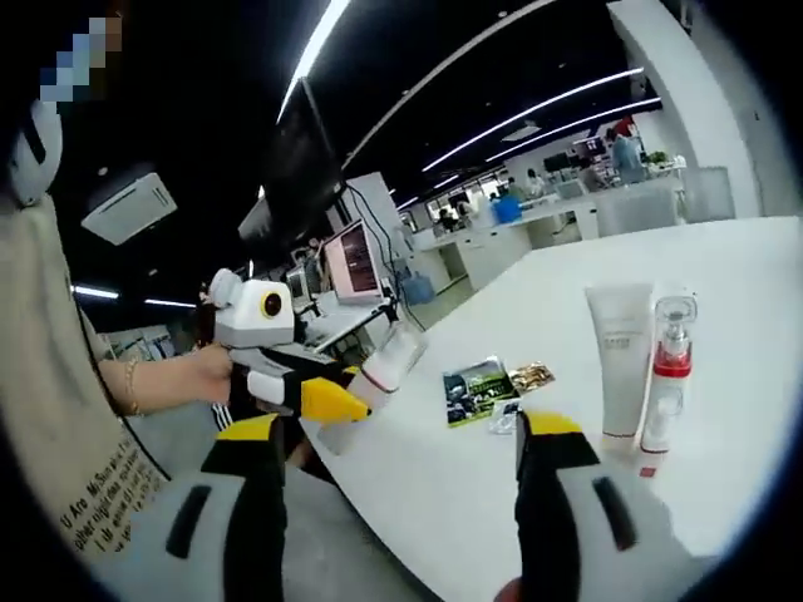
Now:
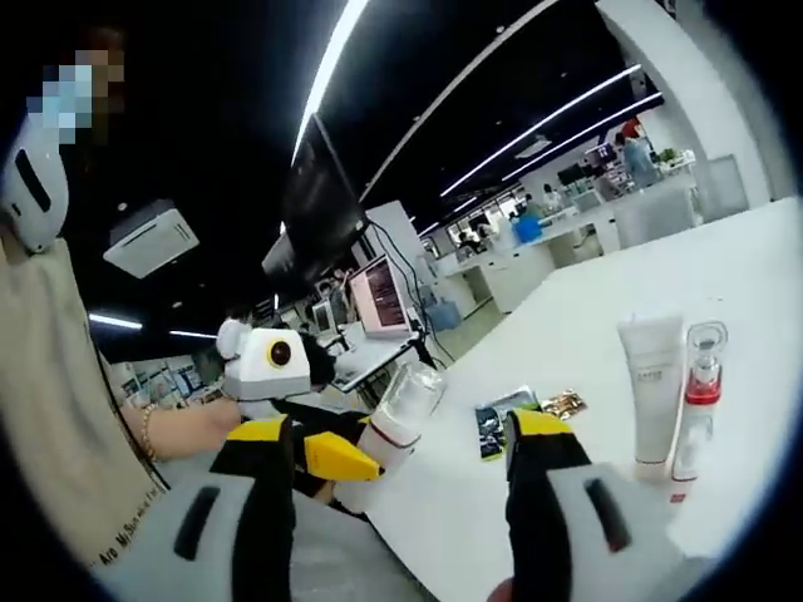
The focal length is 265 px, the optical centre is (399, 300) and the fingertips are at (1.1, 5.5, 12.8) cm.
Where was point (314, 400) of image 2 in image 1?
[299, 351]
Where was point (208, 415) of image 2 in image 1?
[195, 364]
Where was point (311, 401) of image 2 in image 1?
[297, 352]
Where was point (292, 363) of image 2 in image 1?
[282, 314]
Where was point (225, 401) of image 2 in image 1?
[214, 349]
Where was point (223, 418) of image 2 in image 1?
[212, 366]
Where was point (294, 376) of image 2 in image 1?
[283, 327]
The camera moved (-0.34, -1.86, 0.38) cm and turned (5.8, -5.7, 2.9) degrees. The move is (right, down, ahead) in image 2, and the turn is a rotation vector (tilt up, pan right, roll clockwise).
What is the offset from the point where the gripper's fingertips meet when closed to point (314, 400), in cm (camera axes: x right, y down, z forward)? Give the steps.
Match in image 1: (299, 351)
Lens distortion: too large to triangulate
Depth by eye ≈ 22.6 cm
Right of the camera ≈ -8.0 cm
Down from the camera ≈ 9.4 cm
Offset = (right, down, depth) - fingertips = (-8.0, 9.4, 22.6) - (1.1, 5.5, 12.8) = (-9.1, 3.9, 9.8) cm
Is that point where the fingertips would close? no
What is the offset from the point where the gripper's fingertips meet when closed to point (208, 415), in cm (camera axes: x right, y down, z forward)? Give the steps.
Match in image 1: (195, 364)
Lens distortion: too large to triangulate
Depth by eye ≈ 19.9 cm
Right of the camera ≈ -19.5 cm
Down from the camera ≈ 11.8 cm
Offset = (right, down, depth) - fingertips = (-19.5, 11.8, 19.9) - (1.1, 5.5, 12.8) = (-20.6, 6.3, 7.1) cm
Is that point where the fingertips would close? no
